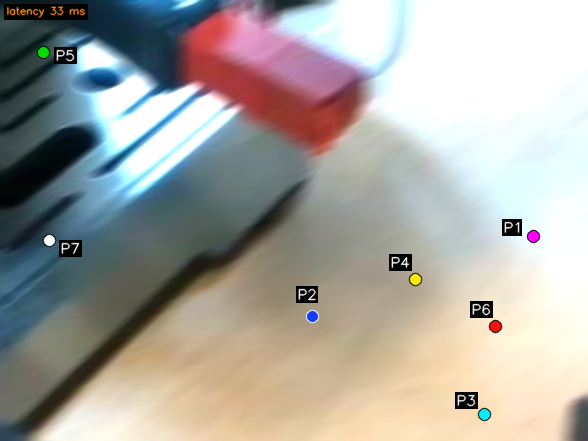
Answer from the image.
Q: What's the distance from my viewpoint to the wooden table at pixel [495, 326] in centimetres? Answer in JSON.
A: {"estimate_cm": 43.2}
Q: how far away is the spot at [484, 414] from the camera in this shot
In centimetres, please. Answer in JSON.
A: {"estimate_cm": 40.0}
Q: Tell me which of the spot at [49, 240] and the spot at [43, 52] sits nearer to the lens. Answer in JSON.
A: {"estimate": "spot at [49, 240]"}
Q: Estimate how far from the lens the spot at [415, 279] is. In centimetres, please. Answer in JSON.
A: {"estimate_cm": 45.2}
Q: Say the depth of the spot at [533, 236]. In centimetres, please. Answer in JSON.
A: {"estimate_cm": 47.2}
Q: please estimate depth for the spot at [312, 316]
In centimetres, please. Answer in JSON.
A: {"estimate_cm": 43.5}
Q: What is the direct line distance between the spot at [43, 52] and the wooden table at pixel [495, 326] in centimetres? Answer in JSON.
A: {"estimate_cm": 21.4}
